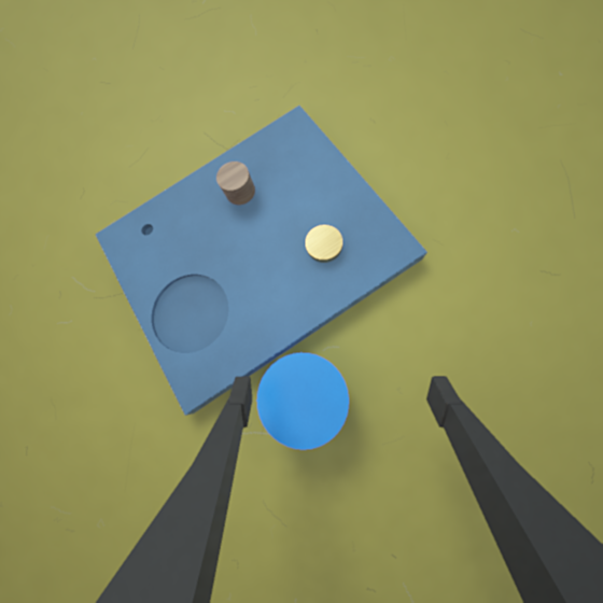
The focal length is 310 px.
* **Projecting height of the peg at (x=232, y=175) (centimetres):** 1.8
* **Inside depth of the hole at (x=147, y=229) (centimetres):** 0.5
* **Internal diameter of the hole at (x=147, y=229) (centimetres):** 0.9
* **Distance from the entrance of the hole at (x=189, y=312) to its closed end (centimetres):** 0.3
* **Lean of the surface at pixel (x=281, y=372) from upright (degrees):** 90
